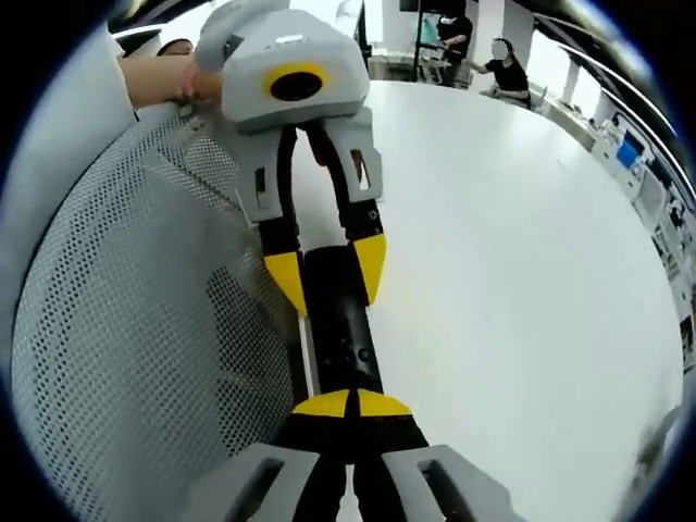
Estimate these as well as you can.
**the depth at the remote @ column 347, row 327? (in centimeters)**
14.1

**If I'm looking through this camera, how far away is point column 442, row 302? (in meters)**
0.167

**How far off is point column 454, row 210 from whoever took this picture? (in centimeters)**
21.4

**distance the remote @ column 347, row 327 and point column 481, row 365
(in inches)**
4.1

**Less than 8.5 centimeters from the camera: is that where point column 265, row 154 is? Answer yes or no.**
no

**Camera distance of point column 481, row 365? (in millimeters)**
142

